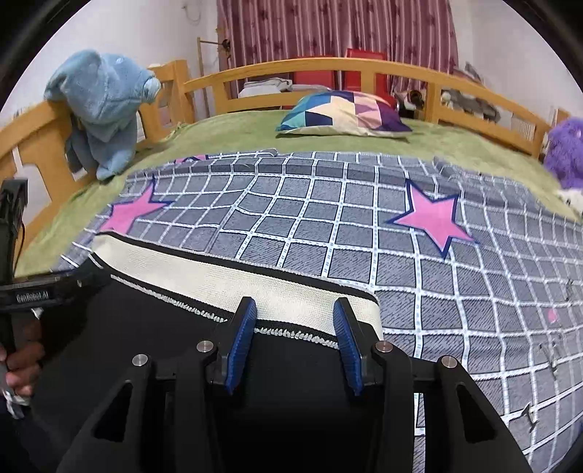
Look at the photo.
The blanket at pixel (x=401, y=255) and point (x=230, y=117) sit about 36.0 inches from each other.
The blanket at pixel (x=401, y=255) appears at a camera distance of 8.0 inches.
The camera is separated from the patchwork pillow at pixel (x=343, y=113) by 20.5 inches.
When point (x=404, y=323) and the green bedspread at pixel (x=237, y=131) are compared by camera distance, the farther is the green bedspread at pixel (x=237, y=131).
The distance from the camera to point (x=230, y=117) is 32.1 inches.
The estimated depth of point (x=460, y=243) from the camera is 8.2 inches.
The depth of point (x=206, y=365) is 2.7 inches.
